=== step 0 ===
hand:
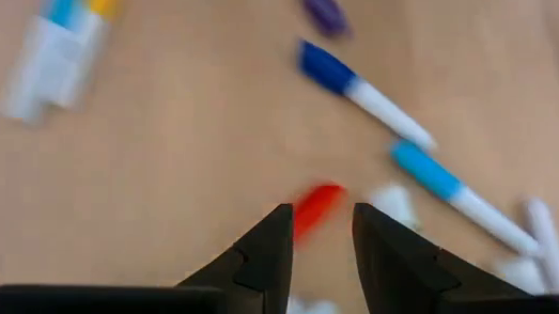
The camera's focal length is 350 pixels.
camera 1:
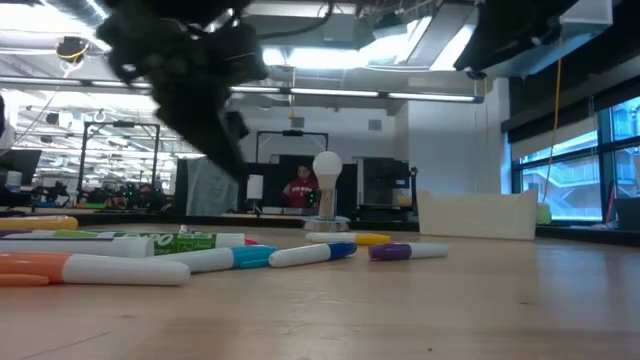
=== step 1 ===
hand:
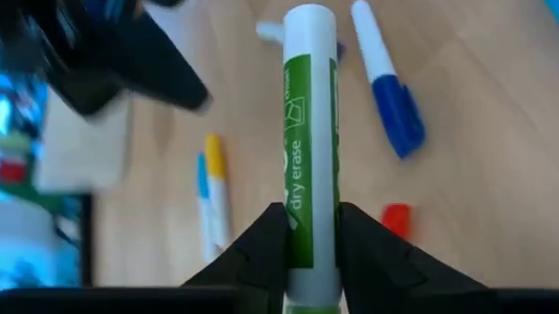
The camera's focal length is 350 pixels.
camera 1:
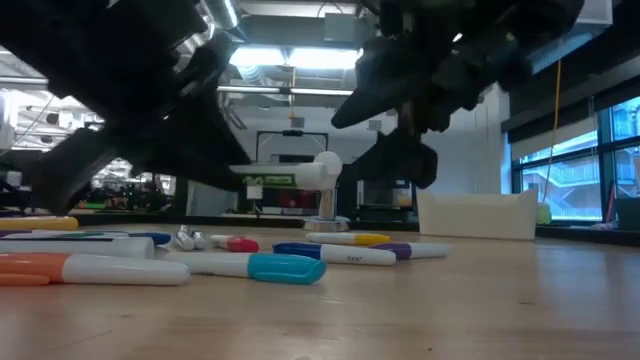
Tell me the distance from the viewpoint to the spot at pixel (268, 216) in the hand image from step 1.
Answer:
The camera is separated from the spot at pixel (268, 216) in the hand image from step 1 by 93 millimeters.
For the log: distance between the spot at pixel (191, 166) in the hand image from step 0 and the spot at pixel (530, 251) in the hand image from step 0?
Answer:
Straight-line distance, the spot at pixel (191, 166) in the hand image from step 0 to the spot at pixel (530, 251) in the hand image from step 0: 180 millimeters.
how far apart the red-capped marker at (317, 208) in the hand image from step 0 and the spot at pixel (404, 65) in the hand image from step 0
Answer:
The straight-line distance between the red-capped marker at (317, 208) in the hand image from step 0 and the spot at pixel (404, 65) in the hand image from step 0 is 103 millimeters.
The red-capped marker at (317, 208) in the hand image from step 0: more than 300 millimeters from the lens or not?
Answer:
No.
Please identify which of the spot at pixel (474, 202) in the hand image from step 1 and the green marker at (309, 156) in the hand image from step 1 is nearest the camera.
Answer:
Looking at the spot at pixel (474, 202) in the hand image from step 1 and the green marker at (309, 156) in the hand image from step 1, what sits nearer the lens is the green marker at (309, 156) in the hand image from step 1.
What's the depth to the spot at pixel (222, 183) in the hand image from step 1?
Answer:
By my estimate, the spot at pixel (222, 183) in the hand image from step 1 is 257 millimeters from the camera.
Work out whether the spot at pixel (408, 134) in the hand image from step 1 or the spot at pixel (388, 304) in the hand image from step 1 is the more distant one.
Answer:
Measured from the camera, the farther of the spot at pixel (408, 134) in the hand image from step 1 and the spot at pixel (388, 304) in the hand image from step 1 is the spot at pixel (408, 134) in the hand image from step 1.
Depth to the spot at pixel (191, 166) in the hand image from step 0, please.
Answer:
Relative to the camera, the spot at pixel (191, 166) in the hand image from step 0 sits at a depth of 169 millimeters.
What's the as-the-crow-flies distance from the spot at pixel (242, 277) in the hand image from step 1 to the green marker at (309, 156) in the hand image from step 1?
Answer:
In the real scene, the spot at pixel (242, 277) in the hand image from step 1 and the green marker at (309, 156) in the hand image from step 1 are separated by 46 millimeters, point to point.
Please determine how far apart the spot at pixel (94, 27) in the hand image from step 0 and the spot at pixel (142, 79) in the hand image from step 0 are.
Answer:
Taking depth into account, the spot at pixel (94, 27) in the hand image from step 0 and the spot at pixel (142, 79) in the hand image from step 0 are 36 millimeters apart.
